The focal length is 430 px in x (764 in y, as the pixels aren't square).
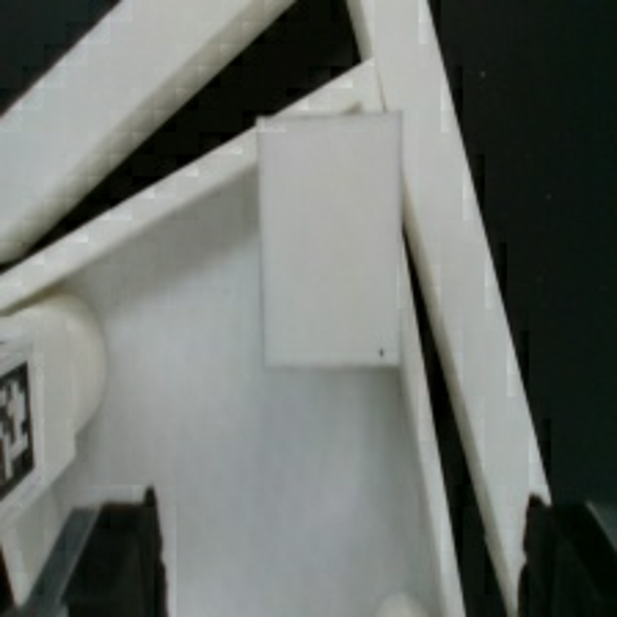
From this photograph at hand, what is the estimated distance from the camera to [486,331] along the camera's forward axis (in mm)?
159

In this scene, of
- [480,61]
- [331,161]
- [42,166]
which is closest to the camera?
[331,161]

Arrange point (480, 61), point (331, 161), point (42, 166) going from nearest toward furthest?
point (331, 161), point (42, 166), point (480, 61)

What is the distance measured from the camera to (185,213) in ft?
0.597

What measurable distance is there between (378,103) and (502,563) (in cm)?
11.3

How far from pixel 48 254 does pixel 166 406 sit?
0.056 m

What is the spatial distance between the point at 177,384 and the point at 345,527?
8.1cm

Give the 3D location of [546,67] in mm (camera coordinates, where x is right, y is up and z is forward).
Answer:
(95, 54, 178)

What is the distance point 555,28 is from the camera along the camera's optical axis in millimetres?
177

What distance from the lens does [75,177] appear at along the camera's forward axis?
6.40 inches

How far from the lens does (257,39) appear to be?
178 mm

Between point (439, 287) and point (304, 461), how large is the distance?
72 mm

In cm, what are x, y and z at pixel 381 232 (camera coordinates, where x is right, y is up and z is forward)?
(1.5, 0.9, 9.7)

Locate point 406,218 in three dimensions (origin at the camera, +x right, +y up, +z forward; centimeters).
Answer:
(3.5, 1.8, 16.4)

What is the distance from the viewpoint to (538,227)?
184 millimetres

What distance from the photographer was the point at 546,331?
187 mm

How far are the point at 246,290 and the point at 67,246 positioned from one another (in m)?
0.067

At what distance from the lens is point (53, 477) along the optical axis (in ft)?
0.494

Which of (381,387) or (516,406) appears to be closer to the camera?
(516,406)

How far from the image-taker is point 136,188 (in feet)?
0.602

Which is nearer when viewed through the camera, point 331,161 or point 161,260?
point 331,161

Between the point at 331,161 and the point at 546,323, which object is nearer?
the point at 331,161

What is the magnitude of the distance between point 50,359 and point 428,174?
0.454ft
